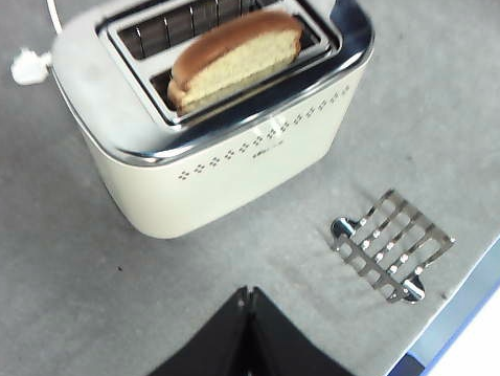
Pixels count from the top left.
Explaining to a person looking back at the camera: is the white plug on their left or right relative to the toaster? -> right
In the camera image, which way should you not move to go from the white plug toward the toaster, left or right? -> left
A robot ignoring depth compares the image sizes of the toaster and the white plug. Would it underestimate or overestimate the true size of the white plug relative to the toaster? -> underestimate
